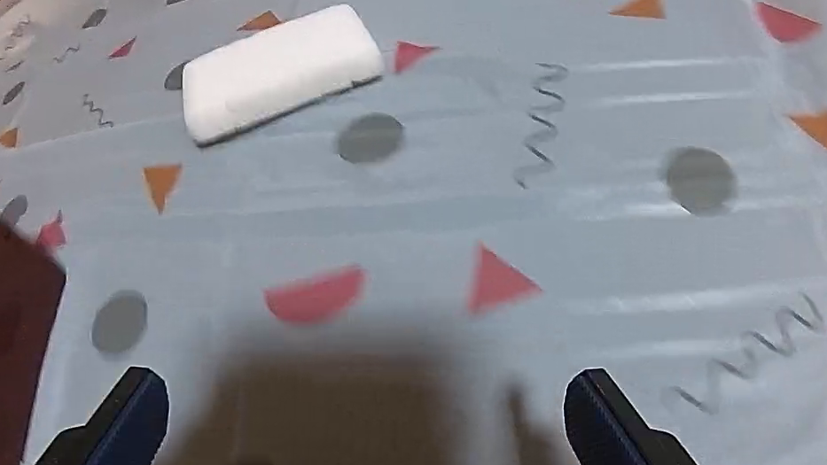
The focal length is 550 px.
Please tell me how long the white sponge is. 9.6 centimeters
